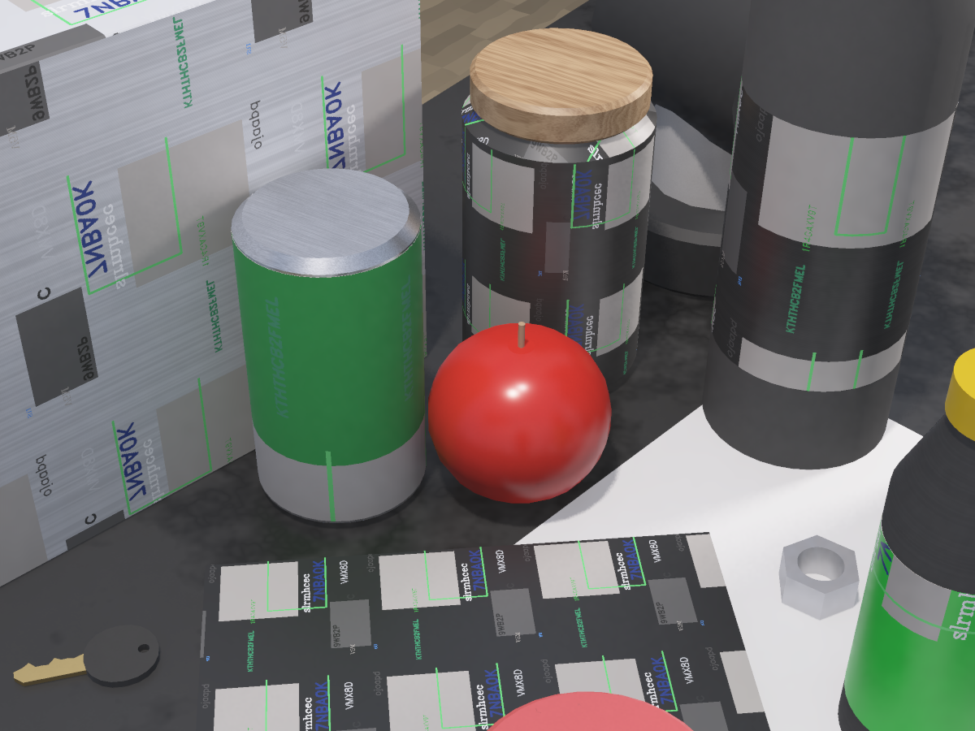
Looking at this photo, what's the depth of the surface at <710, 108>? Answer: 64.8 cm.
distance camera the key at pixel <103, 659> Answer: 53.0 cm.
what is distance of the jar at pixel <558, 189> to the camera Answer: 57.7 cm.
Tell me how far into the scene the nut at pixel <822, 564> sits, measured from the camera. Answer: 56.3 cm.
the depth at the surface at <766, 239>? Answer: 55.8 cm.
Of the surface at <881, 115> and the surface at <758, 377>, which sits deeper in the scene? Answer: The surface at <758, 377>.
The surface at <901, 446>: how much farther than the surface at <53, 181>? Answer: 13.1 cm.
